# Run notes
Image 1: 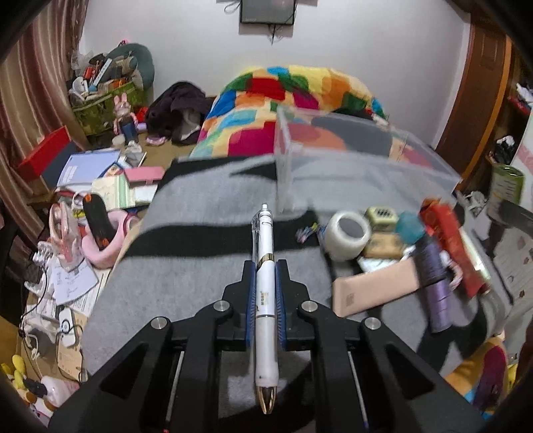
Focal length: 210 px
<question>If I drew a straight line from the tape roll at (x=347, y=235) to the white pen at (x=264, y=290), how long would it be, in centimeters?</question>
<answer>9.5 centimeters or so.</answer>
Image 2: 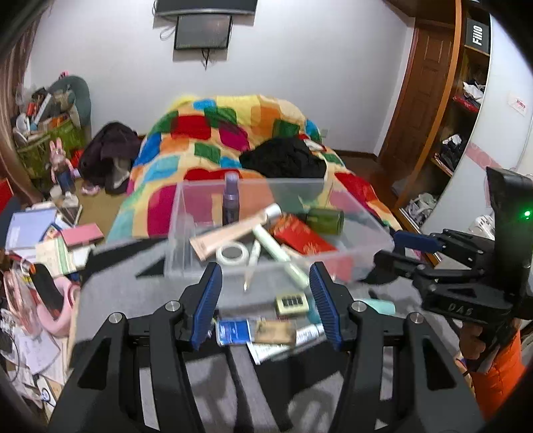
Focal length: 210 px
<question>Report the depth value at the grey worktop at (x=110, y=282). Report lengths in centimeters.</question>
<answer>Close to 19.5 centimeters.</answer>
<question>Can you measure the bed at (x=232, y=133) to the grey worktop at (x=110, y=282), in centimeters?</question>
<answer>I get 71.0 centimeters.</answer>
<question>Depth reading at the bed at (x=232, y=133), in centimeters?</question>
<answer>76.8 centimeters or so.</answer>
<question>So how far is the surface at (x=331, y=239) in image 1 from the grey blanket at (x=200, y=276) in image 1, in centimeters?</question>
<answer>I'd say 11.0 centimeters.</answer>
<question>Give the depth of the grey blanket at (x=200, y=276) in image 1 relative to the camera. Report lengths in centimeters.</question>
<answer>Estimated at 15.2 centimeters.</answer>
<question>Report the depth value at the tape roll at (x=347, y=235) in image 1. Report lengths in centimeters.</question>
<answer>Approximately 16.4 centimeters.</answer>
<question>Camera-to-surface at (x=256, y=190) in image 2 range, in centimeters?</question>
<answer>I'd estimate 30.5 centimeters.</answer>
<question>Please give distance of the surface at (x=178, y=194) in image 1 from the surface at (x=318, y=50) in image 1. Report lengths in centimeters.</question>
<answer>Close to 172.3 centimeters.</answer>
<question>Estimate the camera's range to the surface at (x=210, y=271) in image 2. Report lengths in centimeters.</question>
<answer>The camera is 10.4 centimeters from the surface at (x=210, y=271) in image 2.</answer>
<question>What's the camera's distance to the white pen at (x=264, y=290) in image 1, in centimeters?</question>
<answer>The white pen at (x=264, y=290) in image 1 sits about 10.2 centimeters away.</answer>
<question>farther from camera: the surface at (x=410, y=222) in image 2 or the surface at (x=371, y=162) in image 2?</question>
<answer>The surface at (x=371, y=162) in image 2 is further.</answer>
